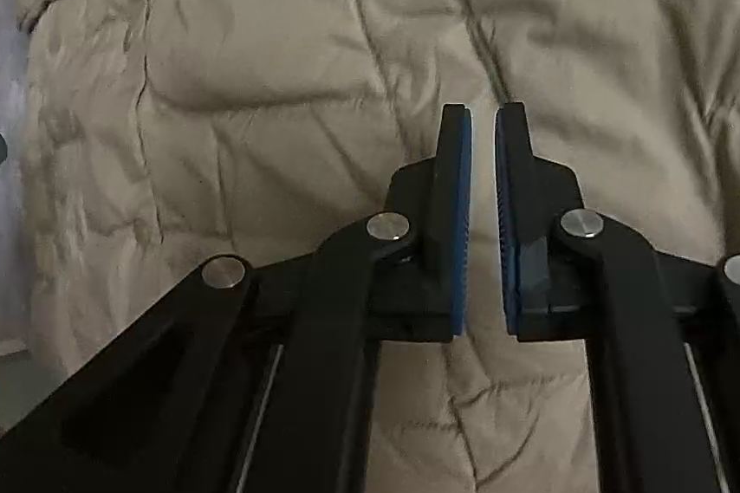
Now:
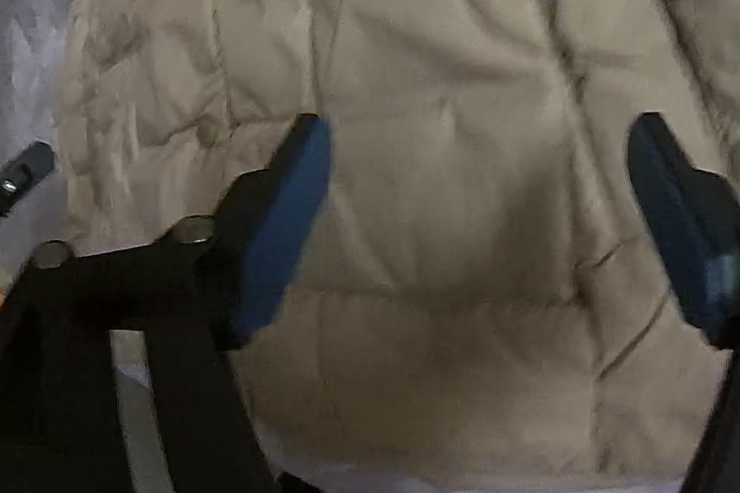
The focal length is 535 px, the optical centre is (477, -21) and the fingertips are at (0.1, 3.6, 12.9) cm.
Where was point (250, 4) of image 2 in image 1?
[167, 125]
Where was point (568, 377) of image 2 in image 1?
[450, 481]
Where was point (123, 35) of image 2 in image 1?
[67, 126]
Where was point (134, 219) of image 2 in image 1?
[92, 295]
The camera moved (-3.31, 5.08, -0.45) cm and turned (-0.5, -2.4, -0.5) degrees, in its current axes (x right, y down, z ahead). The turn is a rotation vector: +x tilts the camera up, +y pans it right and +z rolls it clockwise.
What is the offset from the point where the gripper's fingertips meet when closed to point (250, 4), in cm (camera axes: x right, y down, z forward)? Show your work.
Match in image 1: (167, 125)
Lens distortion: too large to triangulate
Estimated depth ≈ 21.2 cm
Right of the camera ≈ -9.6 cm
Down from the camera ≈ 1.1 cm
Offset = (right, down, depth) - fingertips = (-9.6, 1.1, 21.2) - (0.1, 3.6, 12.9) = (-9.7, -2.5, 8.3) cm
Is that point where the fingertips would close? no
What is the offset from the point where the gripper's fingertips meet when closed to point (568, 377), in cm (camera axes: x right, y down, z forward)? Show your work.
Match in image 1: (450, 481)
Lens distortion: too large to triangulate
Estimated depth ≈ 12.7 cm
Right of the camera ≈ 2.8 cm
Down from the camera ≈ 12.1 cm
Offset = (right, down, depth) - fingertips = (2.8, 12.1, 12.7) - (0.1, 3.6, 12.9) = (2.7, 8.5, -0.2) cm
Is that point where the fingertips would close? no
